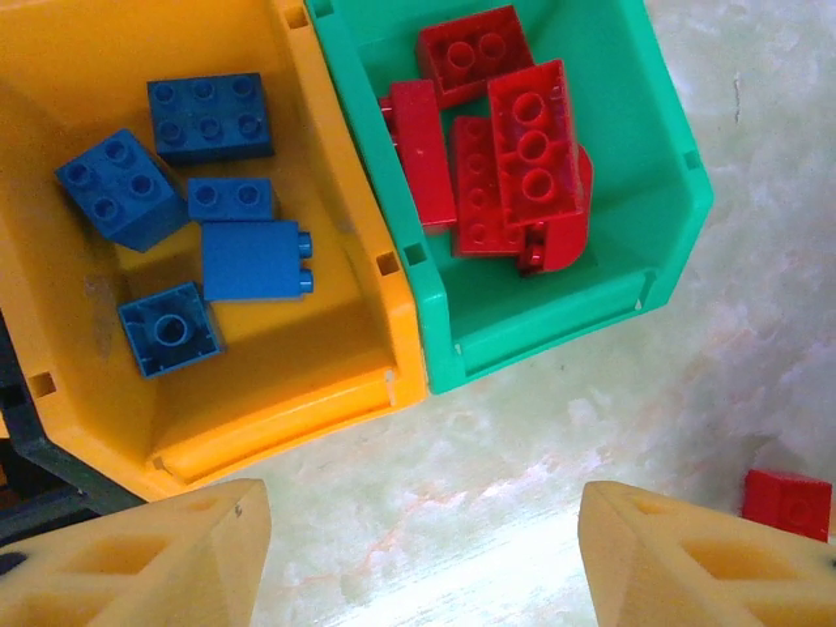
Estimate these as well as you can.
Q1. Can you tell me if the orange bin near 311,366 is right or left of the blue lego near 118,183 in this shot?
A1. right

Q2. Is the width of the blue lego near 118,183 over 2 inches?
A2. no

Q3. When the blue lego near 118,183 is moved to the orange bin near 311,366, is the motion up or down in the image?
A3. down

